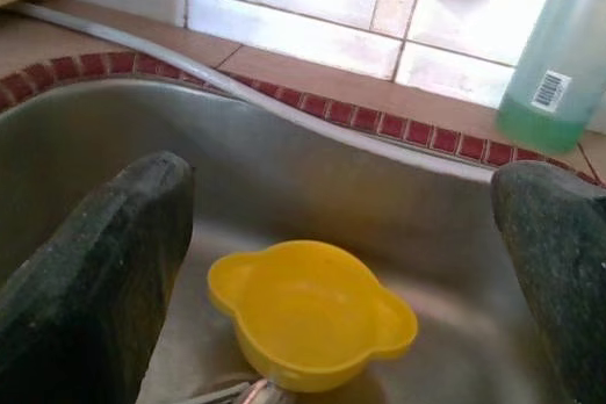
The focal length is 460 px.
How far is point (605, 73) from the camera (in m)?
0.301
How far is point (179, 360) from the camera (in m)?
0.326
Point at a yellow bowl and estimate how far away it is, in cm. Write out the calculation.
Position in the image: (311, 312)
Edges: (280, 243), (350, 380)
Size in pixels = sqrt((350 - 280)**2 + (380 - 243)**2) = 154 px
Actual size ~ 10.8 cm
Depth = focal length * actual size / size in pixels = 460 * 10.8 / 154 = 32.3 cm
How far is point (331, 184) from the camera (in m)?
0.348
